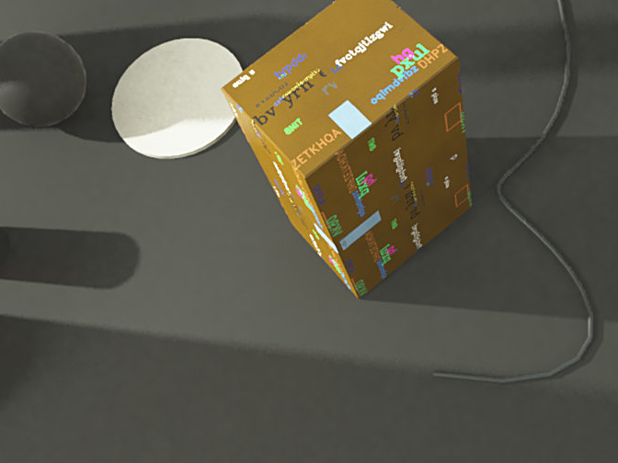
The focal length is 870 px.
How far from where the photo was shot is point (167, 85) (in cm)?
63.4

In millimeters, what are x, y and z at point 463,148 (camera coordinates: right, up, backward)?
(85, 46, -480)

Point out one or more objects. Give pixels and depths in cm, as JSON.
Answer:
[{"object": "coaster", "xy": [176, 98], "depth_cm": 62.8}, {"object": "ball", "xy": [36, 78], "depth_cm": 59.1}]

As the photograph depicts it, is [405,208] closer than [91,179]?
Yes

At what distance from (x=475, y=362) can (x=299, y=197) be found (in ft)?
0.49

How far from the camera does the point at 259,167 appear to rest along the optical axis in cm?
59.4

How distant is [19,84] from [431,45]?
31.0 cm

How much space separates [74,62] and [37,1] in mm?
126

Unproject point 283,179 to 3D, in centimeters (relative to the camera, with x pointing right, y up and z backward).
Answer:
(-1.3, 2.7, -45.8)

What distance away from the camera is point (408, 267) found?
54.1 cm

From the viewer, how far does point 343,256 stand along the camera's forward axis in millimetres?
481

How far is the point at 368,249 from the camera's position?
49.5 cm

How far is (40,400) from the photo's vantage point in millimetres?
555

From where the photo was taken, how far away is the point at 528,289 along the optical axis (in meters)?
0.52

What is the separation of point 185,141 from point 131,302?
120 millimetres

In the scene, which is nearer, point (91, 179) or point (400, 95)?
point (400, 95)

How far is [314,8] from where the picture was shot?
2.104 feet

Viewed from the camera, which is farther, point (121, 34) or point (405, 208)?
point (121, 34)
